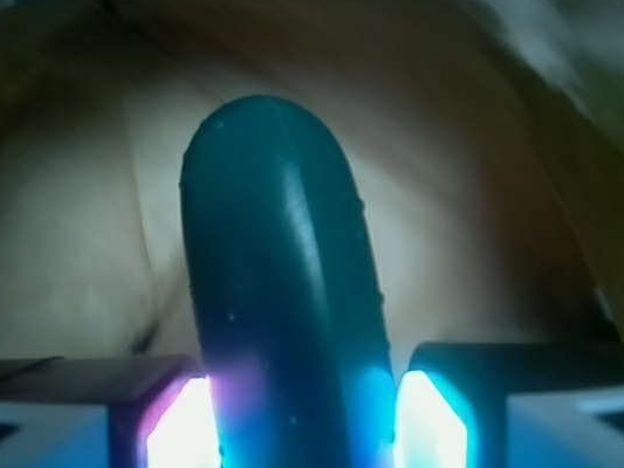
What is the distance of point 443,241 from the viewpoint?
7.50 inches

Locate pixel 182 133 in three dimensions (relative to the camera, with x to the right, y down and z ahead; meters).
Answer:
(-0.058, -0.045, 0.171)

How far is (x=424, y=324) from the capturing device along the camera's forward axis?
0.184 m

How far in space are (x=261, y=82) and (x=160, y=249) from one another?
0.092 meters

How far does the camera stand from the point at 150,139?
0.551 ft

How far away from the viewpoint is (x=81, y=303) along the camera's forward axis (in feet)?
0.500

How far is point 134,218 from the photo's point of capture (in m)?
0.162

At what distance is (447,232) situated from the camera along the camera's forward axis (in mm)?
190

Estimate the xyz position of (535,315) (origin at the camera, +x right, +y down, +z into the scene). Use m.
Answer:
(0.111, 0.040, 0.191)

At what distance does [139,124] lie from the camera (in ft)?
0.550

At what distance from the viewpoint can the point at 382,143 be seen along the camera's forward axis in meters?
0.189

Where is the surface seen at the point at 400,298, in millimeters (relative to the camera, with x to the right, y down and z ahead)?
(42, 31, 184)

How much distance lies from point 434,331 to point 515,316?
4.3cm

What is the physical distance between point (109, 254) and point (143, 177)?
37 mm

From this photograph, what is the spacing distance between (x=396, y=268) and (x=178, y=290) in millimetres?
100

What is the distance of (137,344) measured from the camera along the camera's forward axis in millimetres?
156

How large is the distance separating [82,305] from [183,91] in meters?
0.104
